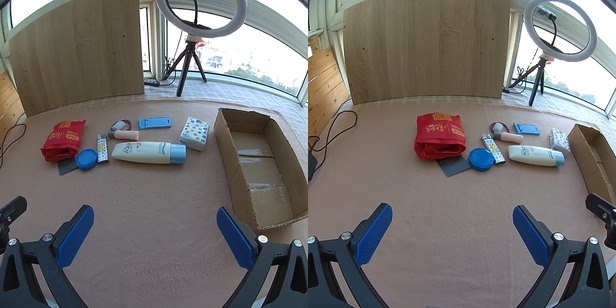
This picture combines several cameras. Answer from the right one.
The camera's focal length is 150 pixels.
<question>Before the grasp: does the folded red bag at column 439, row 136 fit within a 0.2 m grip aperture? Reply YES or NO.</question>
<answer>YES.</answer>
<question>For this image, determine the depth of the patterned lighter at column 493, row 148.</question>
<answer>Looks like 29.7 cm.</answer>
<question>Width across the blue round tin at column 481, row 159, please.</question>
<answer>Somewhere near 5.1 cm.</answer>
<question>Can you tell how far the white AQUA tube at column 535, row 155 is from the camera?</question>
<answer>That's 27.1 cm.</answer>
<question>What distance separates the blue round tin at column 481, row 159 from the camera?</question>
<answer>Approximately 27.6 cm.</answer>
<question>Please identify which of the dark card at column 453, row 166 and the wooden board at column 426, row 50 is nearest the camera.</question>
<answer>It looks like the dark card is nearer.</answer>
